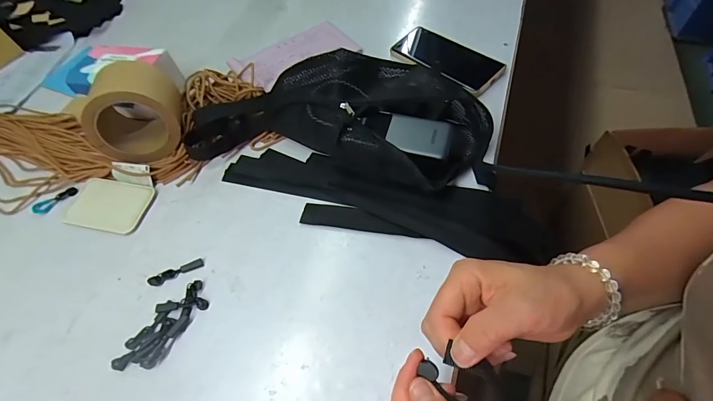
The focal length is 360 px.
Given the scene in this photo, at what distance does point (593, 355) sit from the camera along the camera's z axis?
1.119ft

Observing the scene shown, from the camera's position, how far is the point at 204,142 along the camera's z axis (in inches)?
19.56

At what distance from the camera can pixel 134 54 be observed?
52.1cm

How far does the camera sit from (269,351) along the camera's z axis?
1.161 ft

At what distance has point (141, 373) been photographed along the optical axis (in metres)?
0.348

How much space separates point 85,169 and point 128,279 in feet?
0.621

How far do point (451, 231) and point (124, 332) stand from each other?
14.12 inches

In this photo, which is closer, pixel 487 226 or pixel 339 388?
pixel 339 388

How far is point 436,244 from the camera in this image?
0.393 metres

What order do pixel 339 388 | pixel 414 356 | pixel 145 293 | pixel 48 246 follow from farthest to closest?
pixel 48 246 → pixel 145 293 → pixel 339 388 → pixel 414 356

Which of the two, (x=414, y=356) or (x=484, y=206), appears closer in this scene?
(x=414, y=356)

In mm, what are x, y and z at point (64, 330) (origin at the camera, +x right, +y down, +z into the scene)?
(-309, 138, 384)

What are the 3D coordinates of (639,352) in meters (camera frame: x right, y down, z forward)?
(0.227, 0.122, 0.291)

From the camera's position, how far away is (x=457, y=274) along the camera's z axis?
26.1 centimetres

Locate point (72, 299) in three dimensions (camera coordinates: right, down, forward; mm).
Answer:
(-316, 110, 404)

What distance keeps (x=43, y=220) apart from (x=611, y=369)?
2.099ft

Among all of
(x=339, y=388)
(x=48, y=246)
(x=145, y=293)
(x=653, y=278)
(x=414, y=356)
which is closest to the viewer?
(x=414, y=356)

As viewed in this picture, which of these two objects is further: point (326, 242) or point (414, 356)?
point (326, 242)

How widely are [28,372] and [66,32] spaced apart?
591 mm

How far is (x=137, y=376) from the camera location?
348 millimetres

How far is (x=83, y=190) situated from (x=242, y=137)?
0.708 ft

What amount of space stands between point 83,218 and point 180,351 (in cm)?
23.0

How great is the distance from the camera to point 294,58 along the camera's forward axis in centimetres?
58.5
